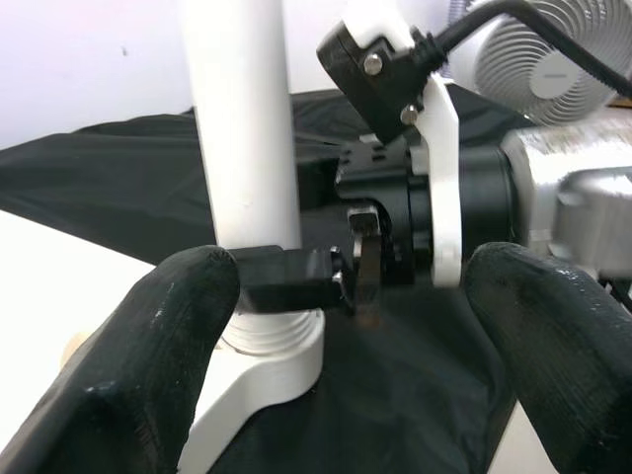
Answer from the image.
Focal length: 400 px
> Say which is nearer to the lens: the surface at (520,75) or the surface at (22,156).
the surface at (22,156)
> Could you check if the surface at (225,127) is closer to the camera than 10 inches? Answer yes or no.
yes
> What's the depth of the surface at (84,363) in this frame in inches?
2.2 inches
> Length of the straight line joining the surface at (520,75) and the surface at (84,363) in inches?
24.8 inches
